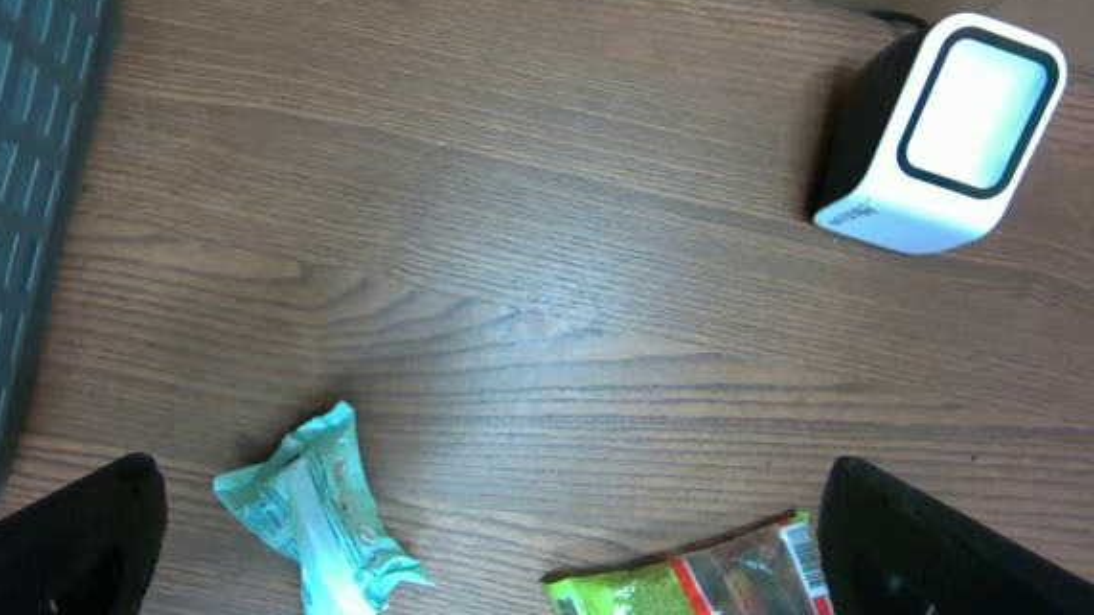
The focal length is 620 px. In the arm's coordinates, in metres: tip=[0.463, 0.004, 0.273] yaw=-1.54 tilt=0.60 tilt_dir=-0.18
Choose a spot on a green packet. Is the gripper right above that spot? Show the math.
Green packet: at (299, 499)
Going straight down, the gripper lands at: (411, 388)
Offset right in the image ~ -0.057 m
Offset up in the image ~ -0.053 m
Image right, in the arm's axes = (cos(yaw), sin(yaw)) = (cos(-1.54), sin(-1.54)) = (0.031, -1.000)
Image up, in the arm's axes = (-sin(yaw), cos(yaw)) = (1.000, 0.031)
Move = offset right * image right + offset up * image up = -0.057 * (0.031, -1.000) + (-0.053) * (1.000, 0.031) = (-0.055, 0.055) m
New position = tip + move = (0.463, 0.004) + (-0.055, 0.055) = (0.408, 0.059) m
Distance to move = sqrt((-0.055)**2 + 0.055**2) = 0.078 m
Lined up (within 0.02 m)? 0.078 >= 0.02, so no
